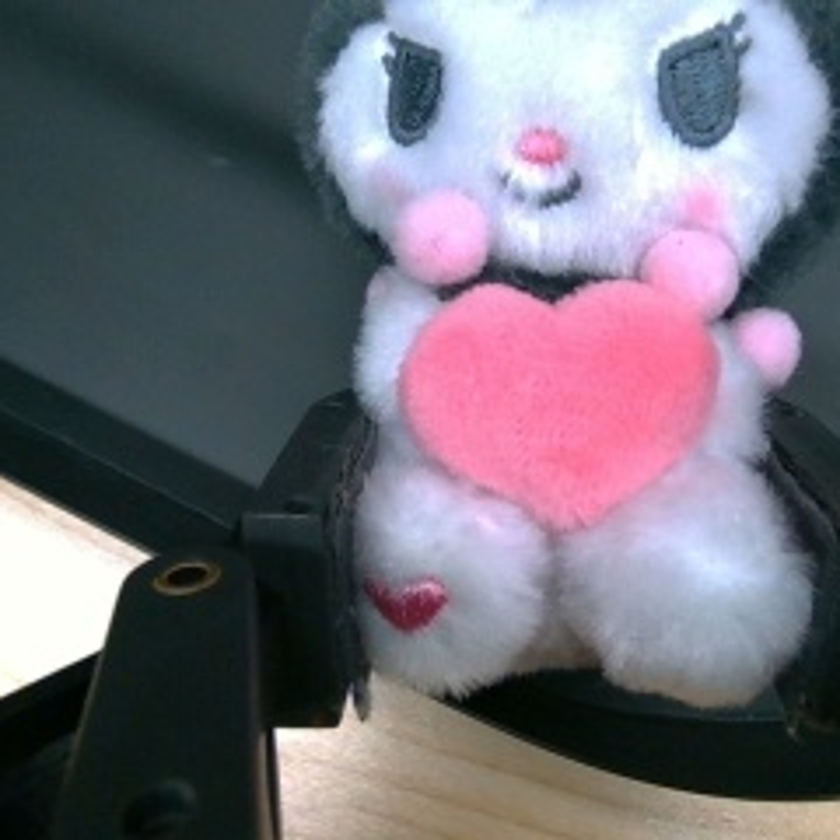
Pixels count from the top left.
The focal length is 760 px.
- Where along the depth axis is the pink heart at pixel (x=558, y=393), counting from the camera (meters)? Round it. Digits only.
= 0.07
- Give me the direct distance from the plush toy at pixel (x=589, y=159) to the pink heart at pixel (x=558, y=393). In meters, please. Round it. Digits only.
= 0.02
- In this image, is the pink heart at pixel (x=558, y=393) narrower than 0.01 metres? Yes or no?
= no
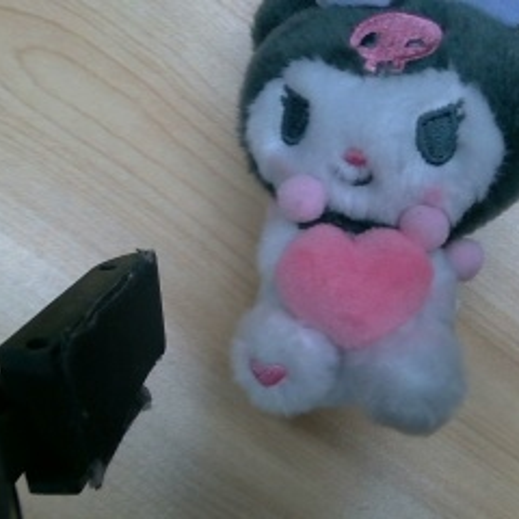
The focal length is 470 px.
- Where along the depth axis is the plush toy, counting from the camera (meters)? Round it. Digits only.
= 0.09
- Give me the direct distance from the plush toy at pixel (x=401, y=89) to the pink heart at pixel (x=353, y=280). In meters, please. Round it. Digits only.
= 0.04
